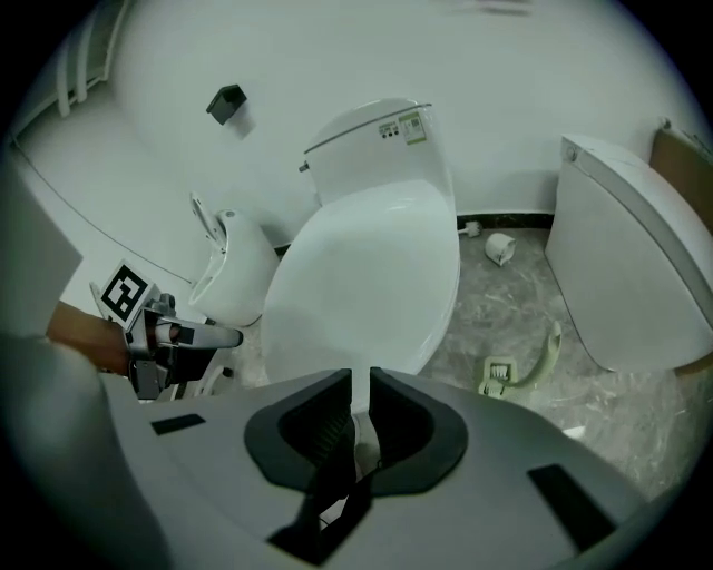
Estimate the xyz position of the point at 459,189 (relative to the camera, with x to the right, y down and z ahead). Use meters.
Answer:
(0.460, -0.449, 0.633)

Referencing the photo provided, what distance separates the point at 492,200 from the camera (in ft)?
2.000

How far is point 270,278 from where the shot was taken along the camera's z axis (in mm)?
1016

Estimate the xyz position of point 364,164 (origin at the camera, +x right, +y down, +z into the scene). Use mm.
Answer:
(19, -338, 397)

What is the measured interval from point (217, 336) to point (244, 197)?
1.231 metres

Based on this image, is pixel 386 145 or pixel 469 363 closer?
pixel 386 145

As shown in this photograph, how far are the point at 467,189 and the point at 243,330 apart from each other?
5.060 feet

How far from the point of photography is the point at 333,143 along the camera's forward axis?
0.374 meters

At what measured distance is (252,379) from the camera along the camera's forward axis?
78.3 cm

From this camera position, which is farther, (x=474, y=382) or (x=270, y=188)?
(x=270, y=188)

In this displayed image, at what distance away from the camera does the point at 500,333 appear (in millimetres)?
465

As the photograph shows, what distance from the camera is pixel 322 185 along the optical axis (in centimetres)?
46.9

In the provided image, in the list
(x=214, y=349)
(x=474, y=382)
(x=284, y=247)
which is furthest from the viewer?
(x=284, y=247)

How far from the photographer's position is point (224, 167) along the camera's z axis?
0.772 meters

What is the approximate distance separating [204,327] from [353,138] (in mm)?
511

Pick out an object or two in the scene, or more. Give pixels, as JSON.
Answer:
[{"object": "lowered toilet lid", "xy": [361, 277]}]

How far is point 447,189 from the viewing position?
0.358m

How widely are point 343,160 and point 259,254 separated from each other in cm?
77.2
